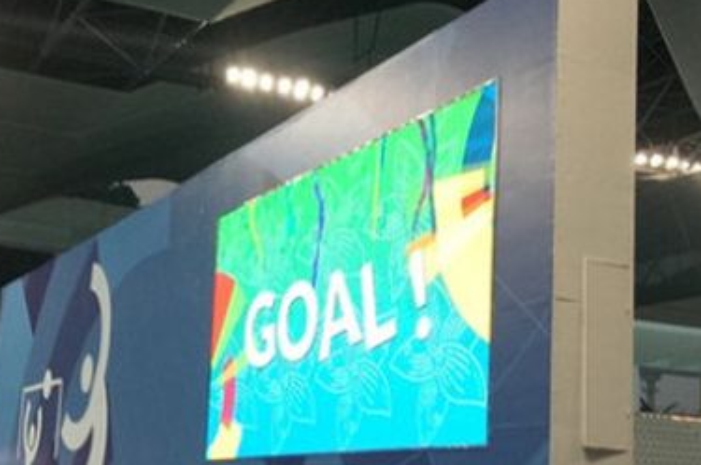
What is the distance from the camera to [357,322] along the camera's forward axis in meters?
6.63

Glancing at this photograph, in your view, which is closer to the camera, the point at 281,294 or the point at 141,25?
the point at 281,294

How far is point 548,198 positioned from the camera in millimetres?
5324

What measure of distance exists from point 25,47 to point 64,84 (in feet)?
6.42

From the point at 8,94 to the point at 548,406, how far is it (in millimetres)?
13301

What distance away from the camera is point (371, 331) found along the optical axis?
21.3 ft

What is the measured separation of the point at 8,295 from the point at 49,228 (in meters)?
11.5

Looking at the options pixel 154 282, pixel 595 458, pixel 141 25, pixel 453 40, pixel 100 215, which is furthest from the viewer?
pixel 100 215

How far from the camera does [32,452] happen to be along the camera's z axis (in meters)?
12.5

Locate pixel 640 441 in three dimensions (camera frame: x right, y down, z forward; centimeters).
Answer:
(673, 487, 2974)

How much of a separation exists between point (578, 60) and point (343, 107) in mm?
2104

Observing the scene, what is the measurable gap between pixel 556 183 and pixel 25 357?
30.4ft

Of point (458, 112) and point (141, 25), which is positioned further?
point (141, 25)

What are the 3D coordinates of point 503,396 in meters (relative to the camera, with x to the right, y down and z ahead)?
(0.65, 0.70, 5.39)

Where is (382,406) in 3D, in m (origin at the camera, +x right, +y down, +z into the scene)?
(0.16, 0.86, 6.32)

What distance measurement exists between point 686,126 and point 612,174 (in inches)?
576

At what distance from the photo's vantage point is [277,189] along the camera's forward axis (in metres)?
7.93

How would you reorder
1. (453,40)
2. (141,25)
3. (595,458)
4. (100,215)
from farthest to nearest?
1. (100,215)
2. (141,25)
3. (453,40)
4. (595,458)

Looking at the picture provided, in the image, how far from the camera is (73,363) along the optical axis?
11.5 metres

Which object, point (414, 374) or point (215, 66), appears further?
point (215, 66)

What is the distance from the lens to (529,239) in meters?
5.38

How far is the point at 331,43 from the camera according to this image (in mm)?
17266

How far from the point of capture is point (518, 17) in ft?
18.8
